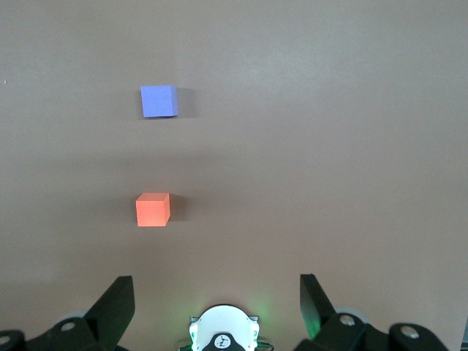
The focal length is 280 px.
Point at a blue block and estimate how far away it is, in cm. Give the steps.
Location: (158, 98)
Edge pixels: (142, 102), (176, 100)
Span in the image = √((176 − 142)² + (102 − 100)²) = 34 px
Physical span ≈ 6.8 cm
Distance = focal length × physical span / span in the image = 280 × 6.8 / 34 = 56.0 cm
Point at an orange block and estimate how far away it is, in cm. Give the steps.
Location: (153, 212)
Edge pixels: (136, 209), (169, 209)
Span in the image = 169 − 136 = 33 px
Physical span ≈ 7.1 cm
Distance = focal length × physical span / span in the image = 280 × 7.1 / 33 = 60.2 cm
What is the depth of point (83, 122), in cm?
63.1
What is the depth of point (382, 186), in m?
0.677
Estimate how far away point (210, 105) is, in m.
0.625
